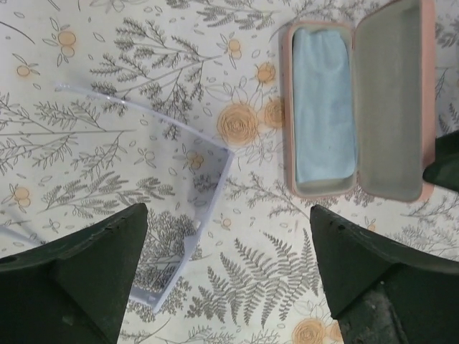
Looking at this picture, how long is the light blue cloth?
Answer: 14.6 cm
what's the real distance the case near (x=391, y=46) to the light blue cloth near (x=325, y=150)
Answer: 10.4 cm
